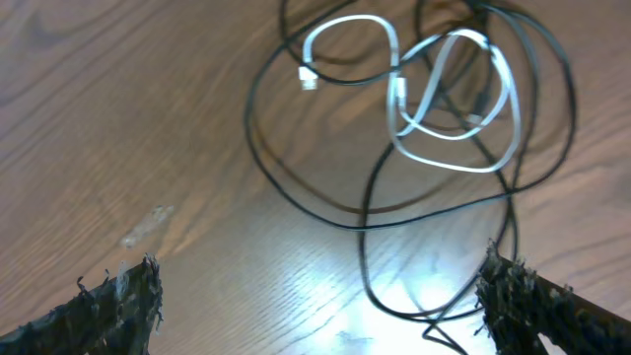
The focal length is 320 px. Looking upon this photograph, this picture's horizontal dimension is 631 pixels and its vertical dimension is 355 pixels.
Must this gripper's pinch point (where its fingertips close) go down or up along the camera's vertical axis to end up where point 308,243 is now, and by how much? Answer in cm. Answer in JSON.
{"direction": "down", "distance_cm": 3.7}

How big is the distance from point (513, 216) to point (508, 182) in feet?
0.11

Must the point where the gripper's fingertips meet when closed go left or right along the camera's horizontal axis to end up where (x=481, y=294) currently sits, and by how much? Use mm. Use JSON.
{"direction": "right", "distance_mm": 47}

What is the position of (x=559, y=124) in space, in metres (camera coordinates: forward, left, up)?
(0.293, -0.228, 0.047)

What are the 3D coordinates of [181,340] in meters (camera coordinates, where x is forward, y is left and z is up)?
(0.385, 0.158, -0.200)

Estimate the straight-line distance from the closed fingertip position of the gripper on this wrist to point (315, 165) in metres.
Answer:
0.24

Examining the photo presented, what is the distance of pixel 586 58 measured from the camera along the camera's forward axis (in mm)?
280

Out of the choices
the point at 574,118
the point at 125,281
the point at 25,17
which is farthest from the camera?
the point at 25,17

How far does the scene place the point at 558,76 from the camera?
0.936ft

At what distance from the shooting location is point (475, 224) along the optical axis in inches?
12.55

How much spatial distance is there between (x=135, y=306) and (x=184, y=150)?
277 mm

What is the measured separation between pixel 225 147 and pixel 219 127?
0.02 metres

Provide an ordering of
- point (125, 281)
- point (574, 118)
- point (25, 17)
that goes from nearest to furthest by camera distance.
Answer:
point (125, 281)
point (574, 118)
point (25, 17)

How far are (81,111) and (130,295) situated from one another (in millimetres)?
347

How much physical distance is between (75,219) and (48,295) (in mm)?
113

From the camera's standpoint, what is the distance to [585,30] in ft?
0.91

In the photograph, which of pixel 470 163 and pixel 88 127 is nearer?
pixel 470 163

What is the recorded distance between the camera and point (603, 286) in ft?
1.03

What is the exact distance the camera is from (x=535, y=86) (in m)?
0.29

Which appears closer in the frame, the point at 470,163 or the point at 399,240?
the point at 470,163

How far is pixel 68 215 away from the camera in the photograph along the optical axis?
37.1 centimetres

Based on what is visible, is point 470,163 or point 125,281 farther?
point 470,163

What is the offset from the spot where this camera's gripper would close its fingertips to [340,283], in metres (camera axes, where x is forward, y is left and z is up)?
(0.252, -0.031, -0.082)

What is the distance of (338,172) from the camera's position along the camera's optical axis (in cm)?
32.5

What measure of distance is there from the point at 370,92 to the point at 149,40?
0.23 metres

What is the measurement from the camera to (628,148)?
0.950 feet

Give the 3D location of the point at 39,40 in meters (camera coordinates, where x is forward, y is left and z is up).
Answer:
(0.335, 0.288, 0.143)
